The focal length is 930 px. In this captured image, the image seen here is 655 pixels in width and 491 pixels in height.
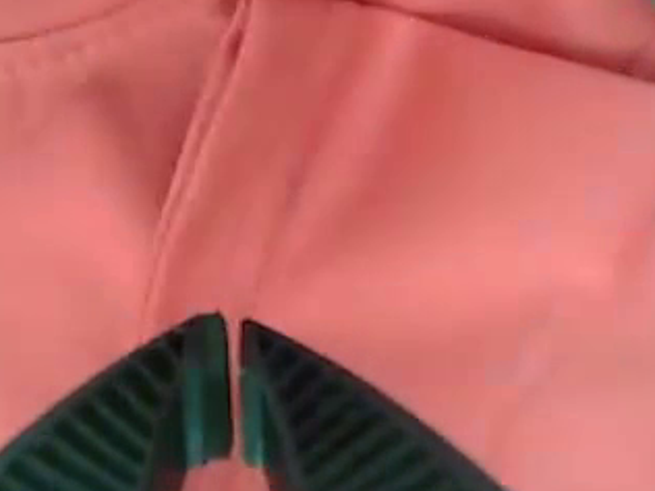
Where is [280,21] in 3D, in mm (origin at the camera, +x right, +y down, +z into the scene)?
(-6, -29, 119)

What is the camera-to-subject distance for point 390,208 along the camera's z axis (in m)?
0.134

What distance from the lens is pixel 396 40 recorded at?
0.124 m

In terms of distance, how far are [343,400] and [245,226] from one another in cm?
3.3

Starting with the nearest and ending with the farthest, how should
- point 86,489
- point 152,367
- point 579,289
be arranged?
point 86,489 < point 152,367 < point 579,289

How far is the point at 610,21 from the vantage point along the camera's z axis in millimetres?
122

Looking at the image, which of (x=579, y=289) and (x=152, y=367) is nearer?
(x=152, y=367)

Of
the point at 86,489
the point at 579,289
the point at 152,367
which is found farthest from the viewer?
the point at 579,289

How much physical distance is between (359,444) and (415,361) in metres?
0.041

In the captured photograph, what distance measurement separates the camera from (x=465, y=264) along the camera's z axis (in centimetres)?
13.8

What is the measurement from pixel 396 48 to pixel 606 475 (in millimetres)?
81

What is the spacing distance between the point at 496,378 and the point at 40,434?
0.074 metres

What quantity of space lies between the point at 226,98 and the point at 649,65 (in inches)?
2.18

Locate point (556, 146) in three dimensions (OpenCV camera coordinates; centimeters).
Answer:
(3.1, -1.3, 12.7)

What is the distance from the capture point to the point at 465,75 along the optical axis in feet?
0.410

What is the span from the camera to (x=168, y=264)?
136mm

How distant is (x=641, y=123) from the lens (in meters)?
0.124

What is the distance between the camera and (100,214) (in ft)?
0.442

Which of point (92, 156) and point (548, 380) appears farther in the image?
point (548, 380)

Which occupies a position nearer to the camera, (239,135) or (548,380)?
(239,135)

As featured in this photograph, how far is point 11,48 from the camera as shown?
0.399ft

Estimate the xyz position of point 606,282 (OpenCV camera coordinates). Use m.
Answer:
(0.041, 0.005, 0.140)

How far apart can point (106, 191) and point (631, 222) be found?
0.242 ft
